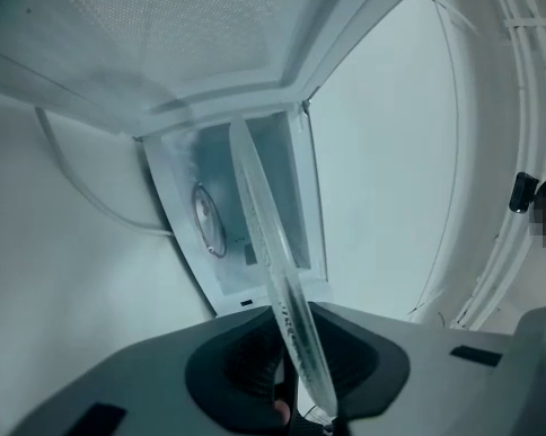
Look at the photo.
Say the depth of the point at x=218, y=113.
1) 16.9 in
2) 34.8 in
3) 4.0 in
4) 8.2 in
4
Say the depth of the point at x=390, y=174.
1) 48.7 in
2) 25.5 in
2
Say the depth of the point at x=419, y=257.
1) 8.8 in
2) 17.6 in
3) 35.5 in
3
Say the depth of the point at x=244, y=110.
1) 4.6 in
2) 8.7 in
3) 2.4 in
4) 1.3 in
2
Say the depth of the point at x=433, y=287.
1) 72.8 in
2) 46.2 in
2
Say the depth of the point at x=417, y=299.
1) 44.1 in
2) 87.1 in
1
